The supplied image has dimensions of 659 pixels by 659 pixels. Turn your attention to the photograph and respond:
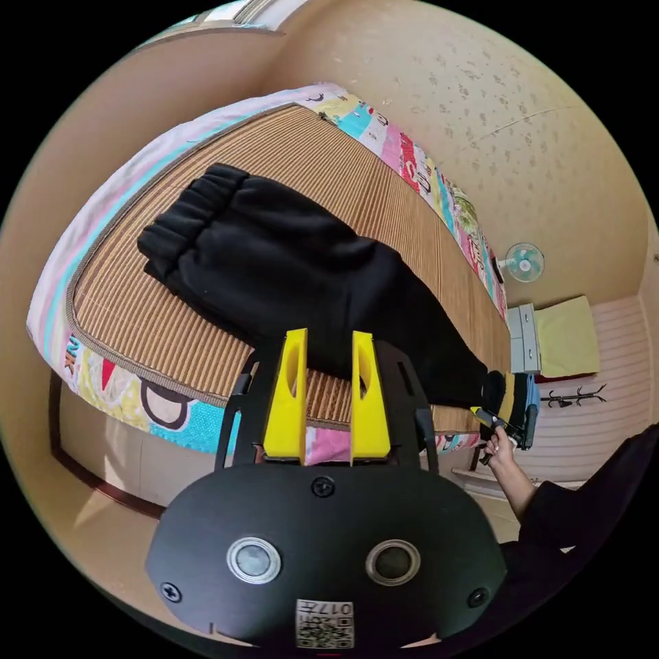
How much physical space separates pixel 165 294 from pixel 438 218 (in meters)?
0.961

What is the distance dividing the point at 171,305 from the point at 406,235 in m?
0.574

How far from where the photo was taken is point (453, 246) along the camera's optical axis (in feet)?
2.364

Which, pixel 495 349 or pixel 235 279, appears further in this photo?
pixel 495 349

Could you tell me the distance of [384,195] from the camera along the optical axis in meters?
0.473

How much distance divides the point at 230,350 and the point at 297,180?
35.5 cm

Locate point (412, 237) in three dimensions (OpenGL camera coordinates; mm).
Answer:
(243, 297, -512)

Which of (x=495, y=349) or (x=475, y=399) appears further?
(x=495, y=349)

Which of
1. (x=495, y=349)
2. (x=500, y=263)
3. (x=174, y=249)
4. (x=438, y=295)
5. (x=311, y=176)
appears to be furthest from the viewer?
(x=500, y=263)

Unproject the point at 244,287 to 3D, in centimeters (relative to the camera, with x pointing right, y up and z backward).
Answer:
(-10.7, 5.9, -21.8)

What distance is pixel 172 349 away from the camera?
185 millimetres

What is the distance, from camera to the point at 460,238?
2.775 feet

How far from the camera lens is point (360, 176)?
1.406ft

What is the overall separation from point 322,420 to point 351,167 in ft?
2.043

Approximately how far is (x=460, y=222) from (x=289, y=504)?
4.687 ft

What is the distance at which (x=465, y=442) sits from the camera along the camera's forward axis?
575 millimetres

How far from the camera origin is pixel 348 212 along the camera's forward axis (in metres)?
0.378

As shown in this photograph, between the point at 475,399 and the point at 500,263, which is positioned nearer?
the point at 475,399

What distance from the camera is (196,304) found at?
0.199 m

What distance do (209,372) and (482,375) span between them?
2.887 feet

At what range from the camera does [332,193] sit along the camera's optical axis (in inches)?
14.29

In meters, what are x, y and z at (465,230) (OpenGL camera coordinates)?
(0.849, 0.676, -0.951)

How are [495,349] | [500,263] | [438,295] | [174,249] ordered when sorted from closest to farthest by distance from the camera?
1. [174,249]
2. [438,295]
3. [495,349]
4. [500,263]
